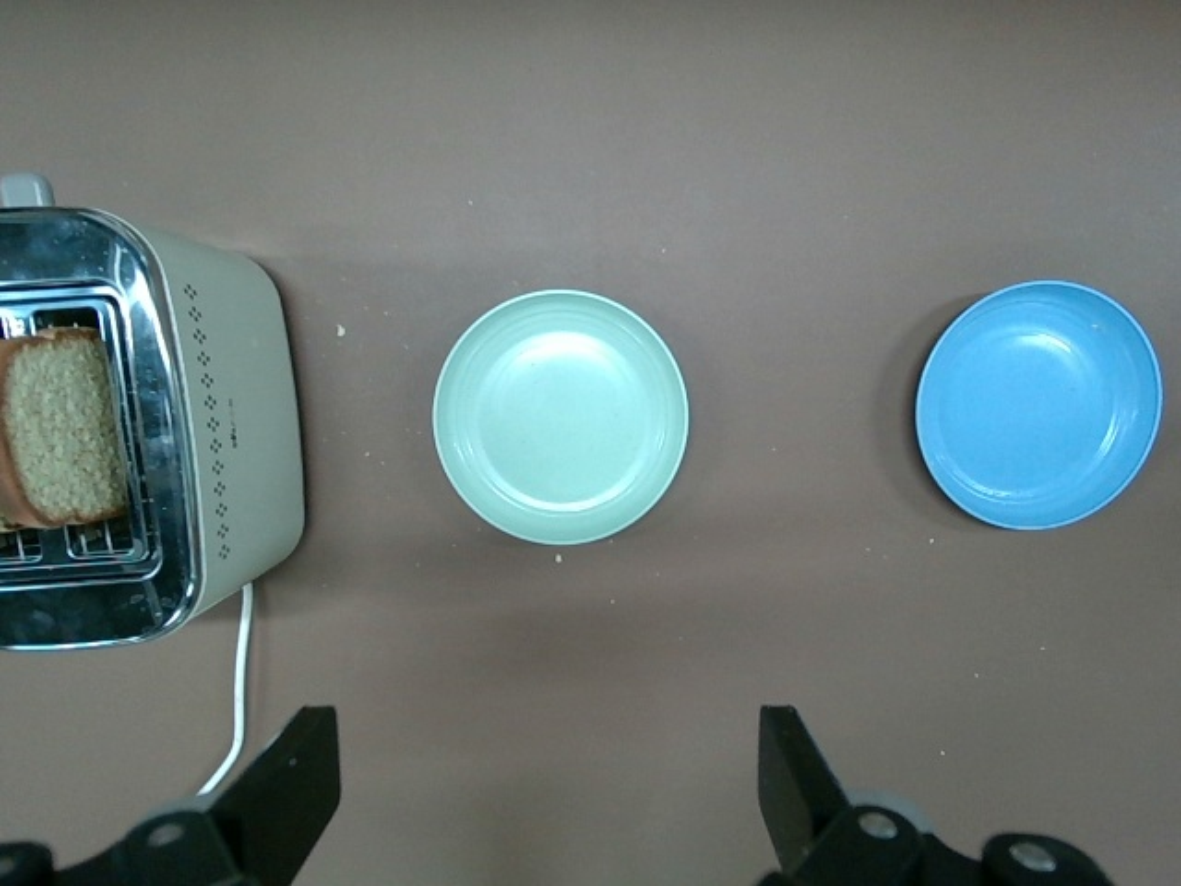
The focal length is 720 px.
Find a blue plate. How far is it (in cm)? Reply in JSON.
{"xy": [1039, 388], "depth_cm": 57.0}
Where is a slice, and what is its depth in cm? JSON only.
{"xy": [63, 471], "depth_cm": 37.8}
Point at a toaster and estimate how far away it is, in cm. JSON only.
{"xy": [187, 314], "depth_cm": 41.2}
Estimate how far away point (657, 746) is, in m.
0.613
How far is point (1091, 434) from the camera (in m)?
0.571
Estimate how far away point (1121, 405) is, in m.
0.563
